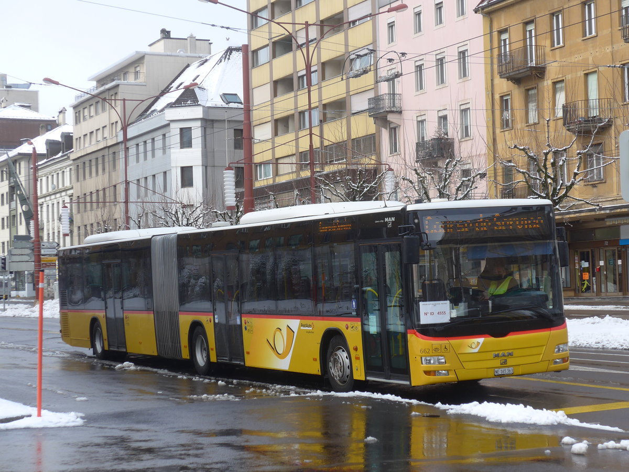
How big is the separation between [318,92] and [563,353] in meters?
46.1

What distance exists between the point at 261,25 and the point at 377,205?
52.5 meters

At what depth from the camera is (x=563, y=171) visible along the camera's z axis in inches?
1446

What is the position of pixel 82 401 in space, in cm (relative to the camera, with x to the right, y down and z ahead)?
(-321, 229, 1384)

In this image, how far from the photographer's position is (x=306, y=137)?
5878cm

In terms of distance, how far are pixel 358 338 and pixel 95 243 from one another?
11.4 m

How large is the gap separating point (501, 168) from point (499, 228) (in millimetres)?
32173

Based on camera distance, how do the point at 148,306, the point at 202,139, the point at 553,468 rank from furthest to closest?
the point at 202,139 > the point at 148,306 > the point at 553,468

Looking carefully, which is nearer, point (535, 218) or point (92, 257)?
point (535, 218)

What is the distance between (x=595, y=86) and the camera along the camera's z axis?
132ft

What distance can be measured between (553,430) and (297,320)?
5.80m

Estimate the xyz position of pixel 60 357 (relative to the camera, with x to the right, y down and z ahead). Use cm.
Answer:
(-585, 281, 2305)

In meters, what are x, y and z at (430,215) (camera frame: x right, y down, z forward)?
(1.45, -0.26, 12.54)

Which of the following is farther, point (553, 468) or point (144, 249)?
point (144, 249)

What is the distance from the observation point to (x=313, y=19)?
58.5 metres

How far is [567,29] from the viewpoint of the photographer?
4172 centimetres

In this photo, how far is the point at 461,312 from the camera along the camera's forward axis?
1233 centimetres

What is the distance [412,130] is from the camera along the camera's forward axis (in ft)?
167

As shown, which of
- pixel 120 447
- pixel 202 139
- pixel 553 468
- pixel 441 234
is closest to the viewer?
pixel 553 468

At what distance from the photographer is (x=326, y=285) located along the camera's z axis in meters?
14.3

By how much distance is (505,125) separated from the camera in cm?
4509

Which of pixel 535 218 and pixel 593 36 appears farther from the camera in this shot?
pixel 593 36

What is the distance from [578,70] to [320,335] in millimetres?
29850
